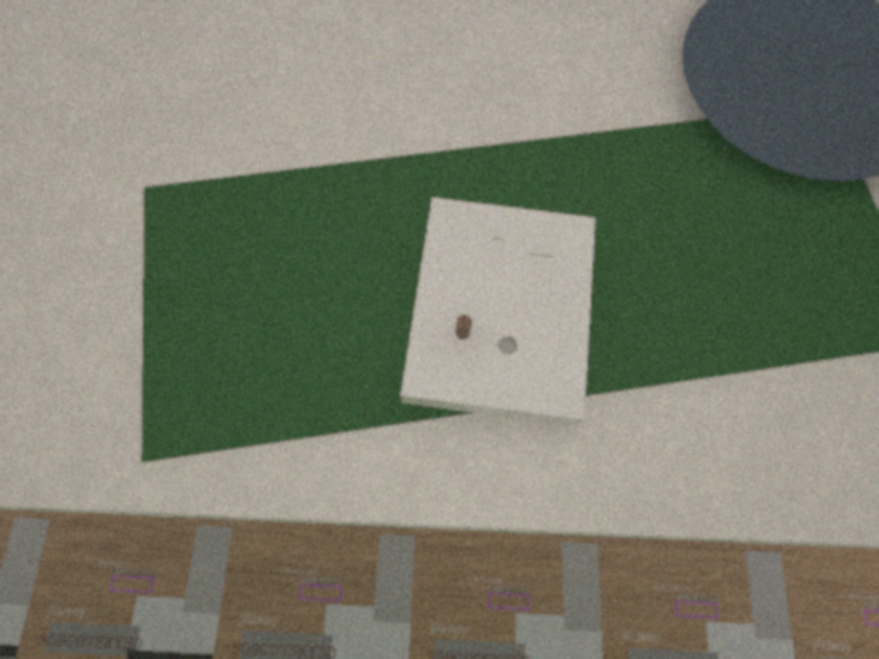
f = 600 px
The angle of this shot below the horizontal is 71°.
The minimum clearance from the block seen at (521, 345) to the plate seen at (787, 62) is 16 cm.
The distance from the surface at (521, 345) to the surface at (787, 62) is 42 cm.
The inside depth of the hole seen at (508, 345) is 1 cm.
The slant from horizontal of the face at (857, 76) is 0°.
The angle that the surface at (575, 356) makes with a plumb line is 90°.
